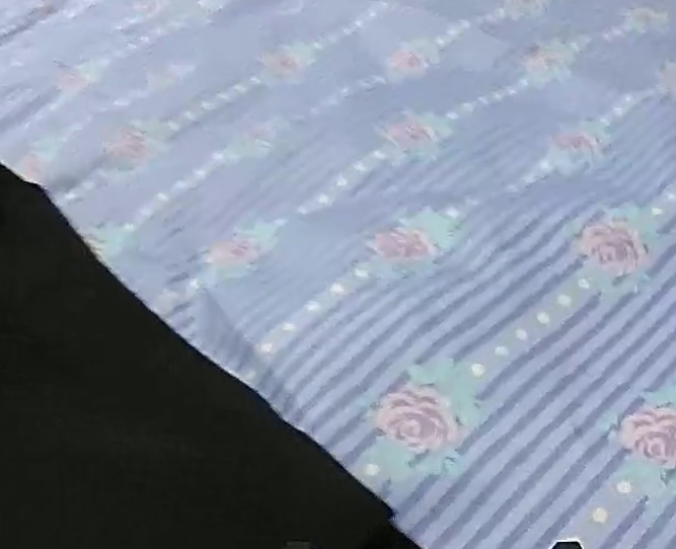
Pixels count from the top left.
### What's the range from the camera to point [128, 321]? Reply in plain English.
Roughly 19.8 cm.

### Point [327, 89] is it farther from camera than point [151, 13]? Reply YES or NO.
NO

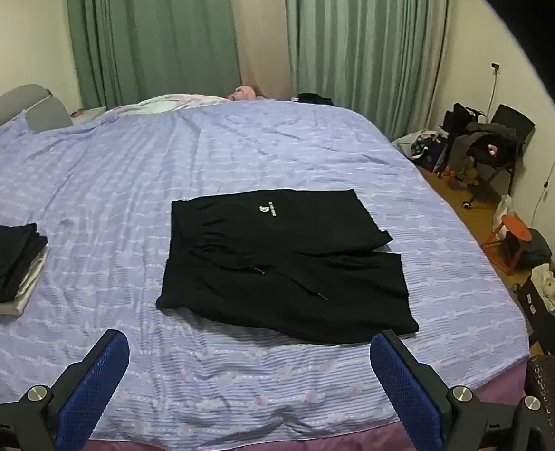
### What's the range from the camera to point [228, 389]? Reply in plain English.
Roughly 41.7 cm.

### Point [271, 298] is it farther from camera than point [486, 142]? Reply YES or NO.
NO

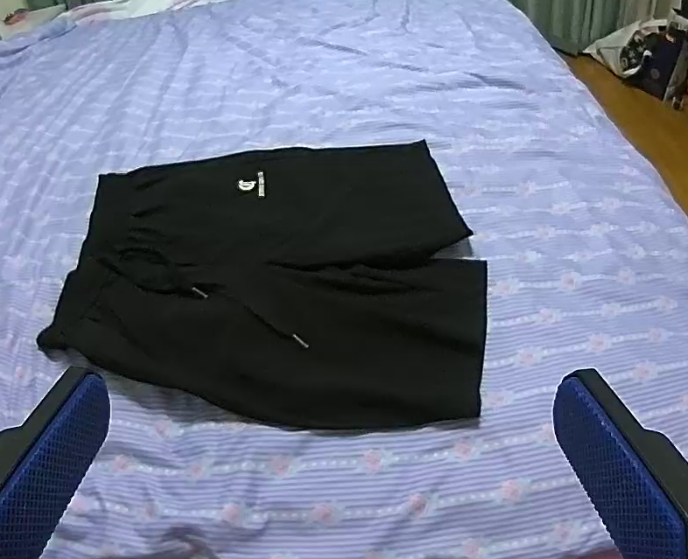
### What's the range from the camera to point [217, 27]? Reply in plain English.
Roughly 134.0 cm.

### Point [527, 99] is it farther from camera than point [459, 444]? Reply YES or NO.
YES

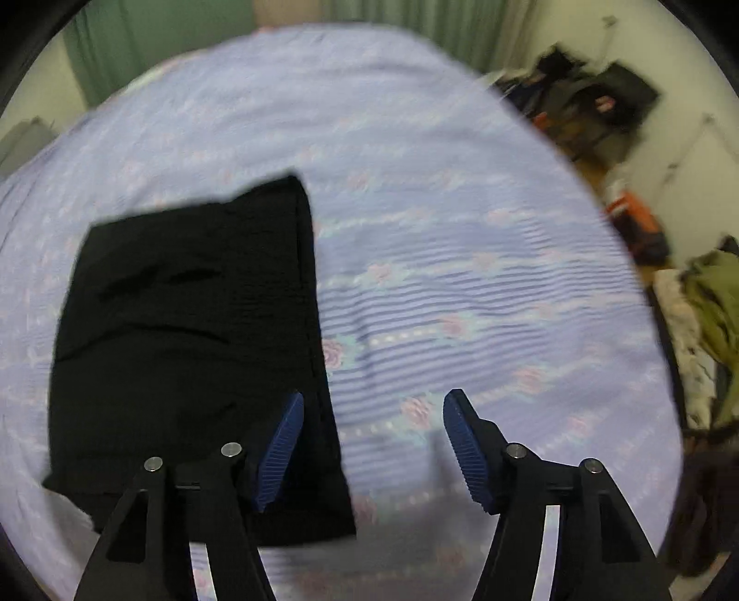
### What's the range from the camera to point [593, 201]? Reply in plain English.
Roughly 29.0 cm.

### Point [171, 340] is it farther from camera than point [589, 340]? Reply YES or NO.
NO

